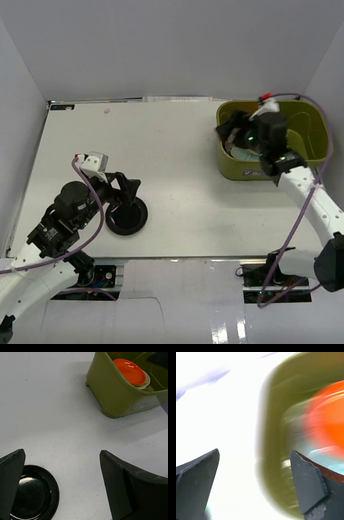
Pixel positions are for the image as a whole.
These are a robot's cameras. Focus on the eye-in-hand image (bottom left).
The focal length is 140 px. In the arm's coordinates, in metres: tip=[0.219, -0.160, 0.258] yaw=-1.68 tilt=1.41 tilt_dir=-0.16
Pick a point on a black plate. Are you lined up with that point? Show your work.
Black plate: pixel (32, 495)
Spot straight below the gripper: (36, 487)
Gap right in the image ≈ -0.008 m
Gap up in the image ≈ -0.019 m
Image right, in the arm's axes = (cos(yaw), sin(yaw)) = (cos(-1.68), sin(-1.68)) = (-0.109, -0.994)
Image up, in the arm's axes = (-sin(yaw), cos(yaw)) = (0.994, -0.109)
Move = gap right · image right + gap up · image up = -0.008 · (-0.109, -0.994) + (-0.019) · (0.994, -0.109) = (-0.018, 0.010) m
Goal = tip + move = (0.219, -0.160) + (-0.018, 0.010) = (0.201, -0.150) m
Length of the move = √((-0.018)² + 0.010²) = 0.021 m
Lined up (within 0.02 m)? 0.021 ≥ 0.02, so no
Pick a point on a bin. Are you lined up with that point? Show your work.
Bin: pixel (121, 394)
Spot straight below the gripper: (36, 487)
Gap right in the image ≈ 0.217 m
Gap up in the image ≈ 0.266 m
Image right, in the arm's axes = (cos(yaw), sin(yaw)) = (cos(-1.68), sin(-1.68)) = (-0.109, -0.994)
Image up, in the arm's axes = (-sin(yaw), cos(yaw)) = (0.994, -0.109)
Move = gap right · image right + gap up · image up = 0.217 · (-0.109, -0.994) + 0.266 · (0.994, -0.109) = (0.241, -0.245) m
Goal = tip + move = (0.219, -0.160) + (0.241, -0.245) = (0.460, -0.405) m
Length of the move = √(0.241² + (-0.245)²) = 0.344 m
Lined up (within 0.02 m)? 0.344 ≥ 0.02, so no
